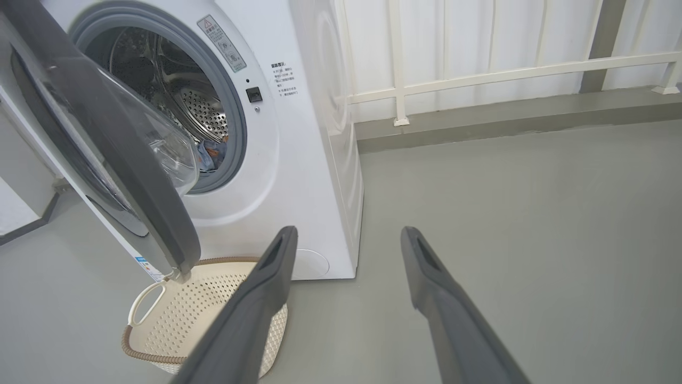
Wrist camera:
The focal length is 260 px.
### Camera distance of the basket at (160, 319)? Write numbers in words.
five hundred thirty millimetres

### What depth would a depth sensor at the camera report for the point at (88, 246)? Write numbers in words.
nine hundred seventy-four millimetres

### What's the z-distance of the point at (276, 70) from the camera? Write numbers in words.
three hundred sixty-eight millimetres

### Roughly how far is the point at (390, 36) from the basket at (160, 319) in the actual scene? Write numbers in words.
one thousand one hundred sixty millimetres

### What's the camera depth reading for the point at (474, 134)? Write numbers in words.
one thousand ninety-four millimetres

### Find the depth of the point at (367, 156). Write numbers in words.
one thousand one hundred ninety-one millimetres

